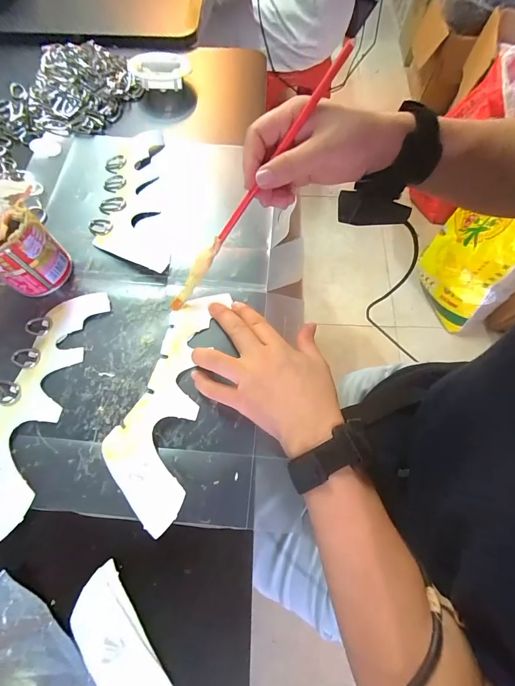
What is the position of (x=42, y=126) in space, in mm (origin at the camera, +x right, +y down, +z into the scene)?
(-284, -286, 424)

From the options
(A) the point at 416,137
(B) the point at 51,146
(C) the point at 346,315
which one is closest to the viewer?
(A) the point at 416,137

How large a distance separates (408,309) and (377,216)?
94.3cm

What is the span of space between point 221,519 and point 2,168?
468 millimetres

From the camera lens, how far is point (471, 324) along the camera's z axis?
1.107 meters

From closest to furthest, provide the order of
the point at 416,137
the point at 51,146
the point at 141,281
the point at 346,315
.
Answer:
the point at 416,137 → the point at 141,281 → the point at 51,146 → the point at 346,315

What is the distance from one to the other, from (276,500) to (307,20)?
1.235m

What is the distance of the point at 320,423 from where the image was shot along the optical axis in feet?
0.802

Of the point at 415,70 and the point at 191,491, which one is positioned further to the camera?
the point at 415,70

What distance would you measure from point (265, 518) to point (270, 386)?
20.7 centimetres

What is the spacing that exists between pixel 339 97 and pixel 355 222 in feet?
6.815

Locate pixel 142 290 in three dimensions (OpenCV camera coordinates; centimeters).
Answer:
(-12.1, -5.5, 33.9)

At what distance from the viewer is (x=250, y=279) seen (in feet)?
1.138

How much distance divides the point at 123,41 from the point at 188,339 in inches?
20.84

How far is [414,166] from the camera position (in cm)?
27.0

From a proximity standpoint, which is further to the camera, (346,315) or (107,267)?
(346,315)

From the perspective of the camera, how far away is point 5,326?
32.6 centimetres

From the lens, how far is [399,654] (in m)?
0.185

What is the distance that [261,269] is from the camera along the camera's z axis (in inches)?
13.82

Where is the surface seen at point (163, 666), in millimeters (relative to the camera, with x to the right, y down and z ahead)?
(-65, 225, 223)

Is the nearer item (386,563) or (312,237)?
(386,563)

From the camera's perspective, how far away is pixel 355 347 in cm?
111.5

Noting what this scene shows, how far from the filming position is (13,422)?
0.285 metres
